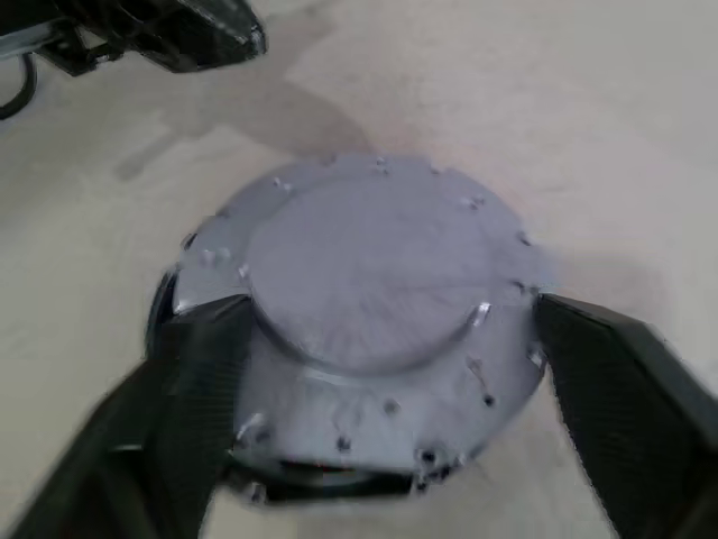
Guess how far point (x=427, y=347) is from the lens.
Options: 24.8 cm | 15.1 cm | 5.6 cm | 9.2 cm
9.2 cm
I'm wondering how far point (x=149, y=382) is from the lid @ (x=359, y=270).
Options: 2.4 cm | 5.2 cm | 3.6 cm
5.2 cm
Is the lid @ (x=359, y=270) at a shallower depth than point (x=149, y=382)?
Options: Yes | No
No
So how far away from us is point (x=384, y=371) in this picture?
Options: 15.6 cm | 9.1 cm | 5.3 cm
9.1 cm
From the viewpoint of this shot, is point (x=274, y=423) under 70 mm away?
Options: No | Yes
No
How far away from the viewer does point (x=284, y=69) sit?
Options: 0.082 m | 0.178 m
0.178 m
